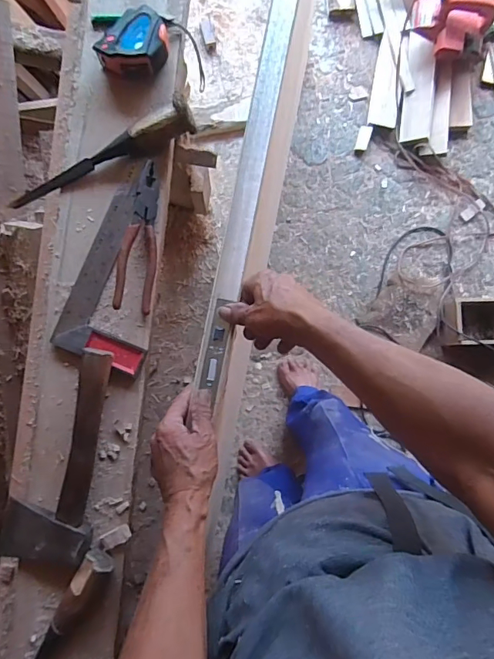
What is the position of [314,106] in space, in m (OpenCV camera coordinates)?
(0.194, -0.643, 1.340)

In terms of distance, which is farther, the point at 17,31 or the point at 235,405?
the point at 235,405

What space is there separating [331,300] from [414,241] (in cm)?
29.4

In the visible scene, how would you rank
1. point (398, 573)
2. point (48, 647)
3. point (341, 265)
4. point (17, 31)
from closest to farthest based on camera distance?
point (398, 573), point (48, 647), point (17, 31), point (341, 265)

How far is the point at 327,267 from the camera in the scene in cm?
132.6

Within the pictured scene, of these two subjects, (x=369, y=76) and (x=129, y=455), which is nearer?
(x=129, y=455)

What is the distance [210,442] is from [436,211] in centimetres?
111.7

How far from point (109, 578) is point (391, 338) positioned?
0.97 metres

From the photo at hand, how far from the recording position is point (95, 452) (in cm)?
58.7

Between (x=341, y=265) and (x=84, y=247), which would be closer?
(x=84, y=247)

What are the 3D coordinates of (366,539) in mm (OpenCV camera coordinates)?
(104, 184, 385)

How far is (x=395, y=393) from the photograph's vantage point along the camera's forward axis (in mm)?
363

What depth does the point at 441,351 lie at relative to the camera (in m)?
1.29

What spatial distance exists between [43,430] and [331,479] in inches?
15.40

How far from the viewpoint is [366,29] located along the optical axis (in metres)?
1.36

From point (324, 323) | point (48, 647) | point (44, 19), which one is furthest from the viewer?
point (44, 19)

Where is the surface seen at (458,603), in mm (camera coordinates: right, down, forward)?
(132, 170, 273)

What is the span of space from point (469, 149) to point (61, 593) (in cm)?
147.5

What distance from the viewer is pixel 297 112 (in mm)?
1332

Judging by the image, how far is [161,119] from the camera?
57.7cm

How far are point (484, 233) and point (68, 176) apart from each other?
1171 millimetres

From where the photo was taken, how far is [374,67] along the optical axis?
135.0 centimetres

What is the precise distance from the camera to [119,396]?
1.959 ft
